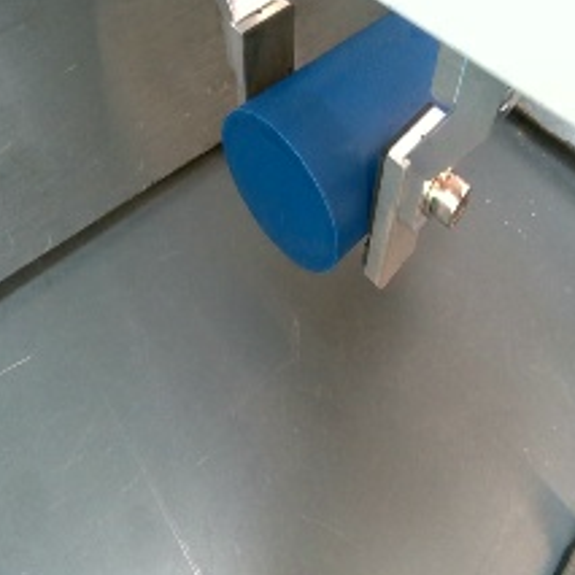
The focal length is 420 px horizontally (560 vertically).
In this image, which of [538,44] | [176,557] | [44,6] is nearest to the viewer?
[538,44]

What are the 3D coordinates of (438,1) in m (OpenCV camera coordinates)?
(0.026, -0.036, 0.070)

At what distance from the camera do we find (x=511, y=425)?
171 mm

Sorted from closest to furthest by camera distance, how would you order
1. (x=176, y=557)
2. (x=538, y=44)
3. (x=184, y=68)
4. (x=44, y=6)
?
(x=538, y=44)
(x=176, y=557)
(x=44, y=6)
(x=184, y=68)

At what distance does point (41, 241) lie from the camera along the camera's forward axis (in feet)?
0.624

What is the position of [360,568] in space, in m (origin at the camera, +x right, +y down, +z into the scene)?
(0.025, 0.073, 0.147)

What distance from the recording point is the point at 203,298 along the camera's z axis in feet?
0.634

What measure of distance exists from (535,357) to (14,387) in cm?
22.1

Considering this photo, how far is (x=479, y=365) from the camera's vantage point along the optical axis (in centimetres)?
18.3

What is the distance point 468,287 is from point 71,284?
0.186 m

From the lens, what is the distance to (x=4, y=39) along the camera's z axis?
0.177 metres

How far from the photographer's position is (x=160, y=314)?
18.9 cm

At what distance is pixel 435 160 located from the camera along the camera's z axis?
4.37 inches

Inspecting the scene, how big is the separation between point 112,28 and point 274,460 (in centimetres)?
16.4

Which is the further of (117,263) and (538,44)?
(117,263)

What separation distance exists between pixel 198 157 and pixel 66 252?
76mm

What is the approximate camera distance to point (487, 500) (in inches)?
6.20

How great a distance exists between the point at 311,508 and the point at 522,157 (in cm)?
19.5

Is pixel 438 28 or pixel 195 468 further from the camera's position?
pixel 195 468

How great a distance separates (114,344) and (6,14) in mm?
113

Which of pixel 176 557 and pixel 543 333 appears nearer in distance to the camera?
pixel 176 557

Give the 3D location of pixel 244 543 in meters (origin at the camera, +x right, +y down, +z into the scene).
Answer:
(-0.015, 0.068, 0.149)

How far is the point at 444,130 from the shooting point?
0.106 meters
